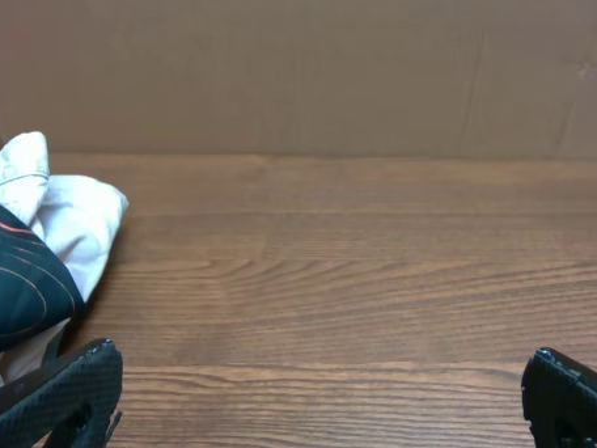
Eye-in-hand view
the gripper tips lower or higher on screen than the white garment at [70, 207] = lower
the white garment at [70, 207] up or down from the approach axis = down
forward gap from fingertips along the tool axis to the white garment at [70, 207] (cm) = 25
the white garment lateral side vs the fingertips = left
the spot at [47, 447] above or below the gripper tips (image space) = below
